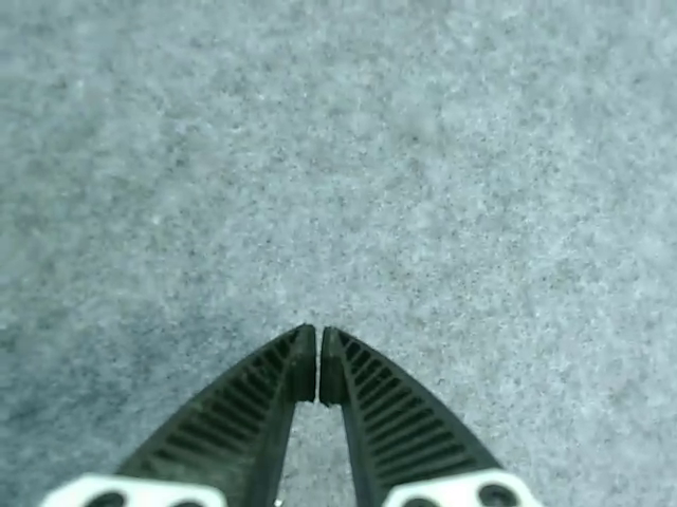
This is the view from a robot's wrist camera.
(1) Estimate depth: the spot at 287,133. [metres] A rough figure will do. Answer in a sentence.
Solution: From where the picture was taken, the spot at 287,133 is about 0.18 metres away.
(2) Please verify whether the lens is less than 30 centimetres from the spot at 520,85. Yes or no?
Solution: yes
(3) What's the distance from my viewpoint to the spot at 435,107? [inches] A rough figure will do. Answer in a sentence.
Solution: From the viewpoint of this photo, the spot at 435,107 is 8 inches away.
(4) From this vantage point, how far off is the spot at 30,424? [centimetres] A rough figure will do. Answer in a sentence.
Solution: In this image, the depth of the spot at 30,424 is roughly 14 centimetres.
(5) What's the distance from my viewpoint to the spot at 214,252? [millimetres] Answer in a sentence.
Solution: Looking through the camera, the spot at 214,252 is about 161 millimetres away.
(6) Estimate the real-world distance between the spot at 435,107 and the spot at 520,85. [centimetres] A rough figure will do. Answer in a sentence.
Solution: The spot at 520,85 lies at a distance from the spot at 435,107 of about 4 centimetres.
